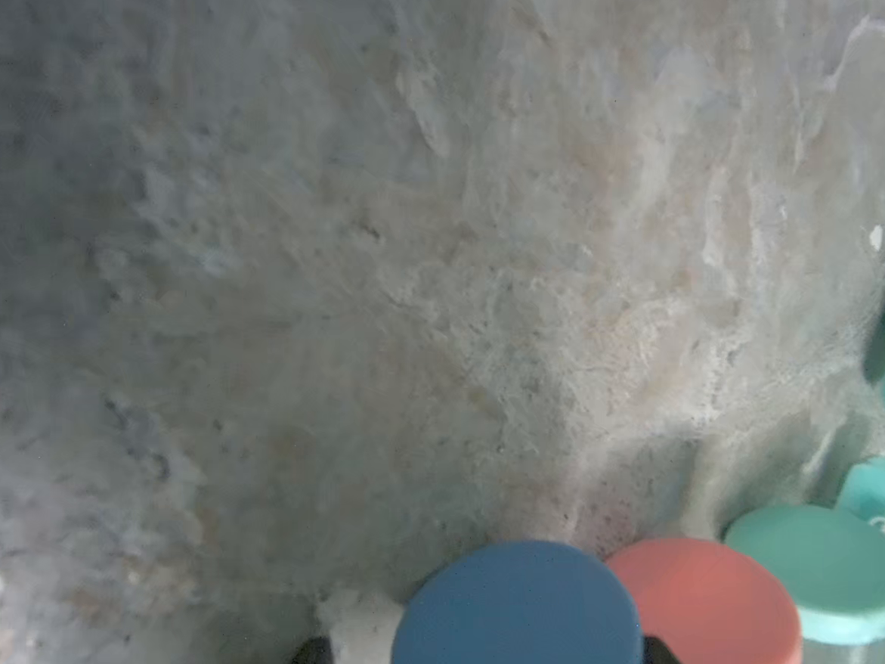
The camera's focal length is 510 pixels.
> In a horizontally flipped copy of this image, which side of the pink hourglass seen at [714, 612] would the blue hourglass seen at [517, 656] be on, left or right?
Right
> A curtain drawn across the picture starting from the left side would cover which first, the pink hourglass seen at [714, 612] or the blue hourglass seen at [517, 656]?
The blue hourglass
